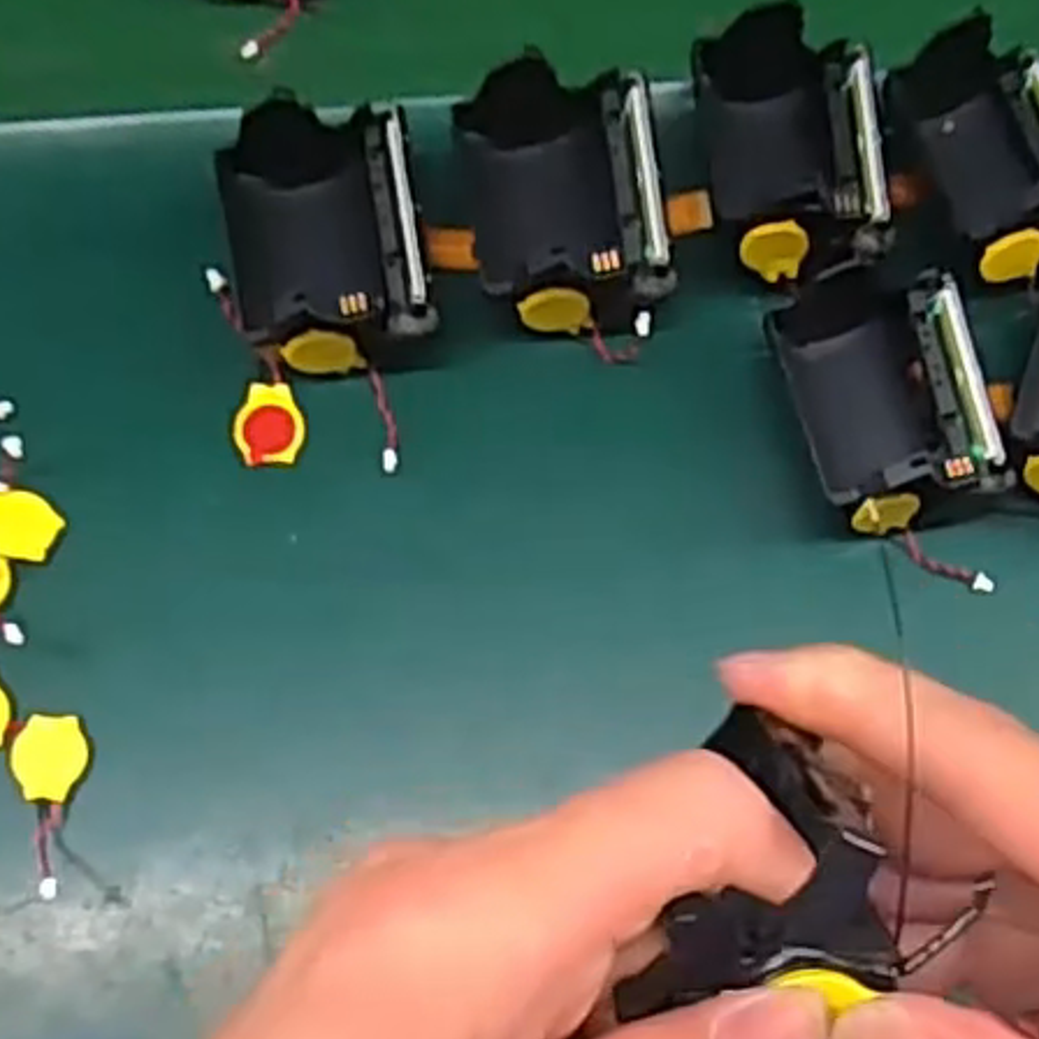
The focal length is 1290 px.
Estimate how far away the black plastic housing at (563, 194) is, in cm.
38.2
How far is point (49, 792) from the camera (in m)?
0.354
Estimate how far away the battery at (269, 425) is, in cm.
38.3
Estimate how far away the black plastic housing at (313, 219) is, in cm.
37.5
